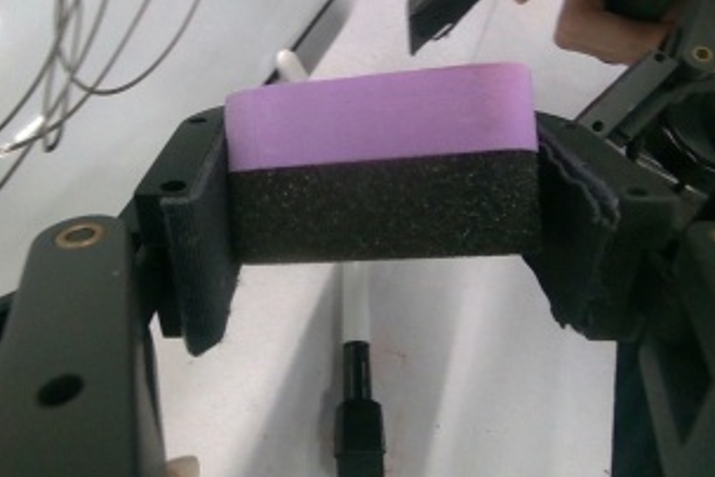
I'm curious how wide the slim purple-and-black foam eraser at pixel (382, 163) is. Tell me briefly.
About 3.3 cm across.
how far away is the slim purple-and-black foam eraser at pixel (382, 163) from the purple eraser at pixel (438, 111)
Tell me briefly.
~1.4 cm
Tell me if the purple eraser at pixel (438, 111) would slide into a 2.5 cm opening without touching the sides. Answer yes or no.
yes
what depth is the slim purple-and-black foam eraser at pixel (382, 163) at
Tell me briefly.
Depth: 9.2 cm.
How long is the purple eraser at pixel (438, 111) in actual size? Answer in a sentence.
I'd put the purple eraser at pixel (438, 111) at 5.6 cm.
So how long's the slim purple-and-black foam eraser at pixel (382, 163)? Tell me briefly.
Roughly 5.6 cm.
